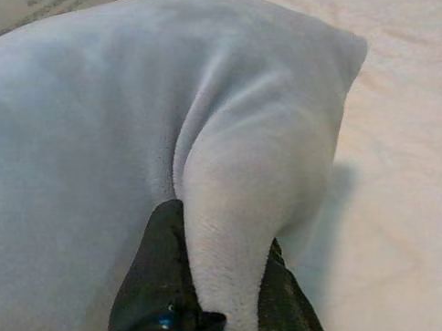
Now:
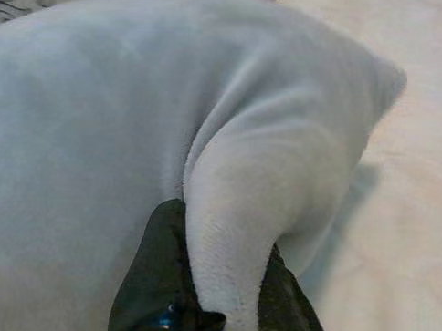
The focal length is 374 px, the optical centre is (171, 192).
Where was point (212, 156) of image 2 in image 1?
moved
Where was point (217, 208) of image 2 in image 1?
moved
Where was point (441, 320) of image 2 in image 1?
hidden
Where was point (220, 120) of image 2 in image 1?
moved
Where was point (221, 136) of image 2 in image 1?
moved
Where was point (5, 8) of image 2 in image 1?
out of view
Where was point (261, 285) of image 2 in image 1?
on the gripper
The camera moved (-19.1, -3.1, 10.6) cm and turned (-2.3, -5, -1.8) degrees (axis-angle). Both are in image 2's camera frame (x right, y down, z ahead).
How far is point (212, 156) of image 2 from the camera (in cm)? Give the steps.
Same point in image 1: it moved, so can't triangulate
Depth by eye ≈ 8.8 cm
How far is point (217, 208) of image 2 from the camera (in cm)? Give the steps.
Same point in image 1: it moved, so can't triangulate
Depth by eye ≈ 6.9 cm
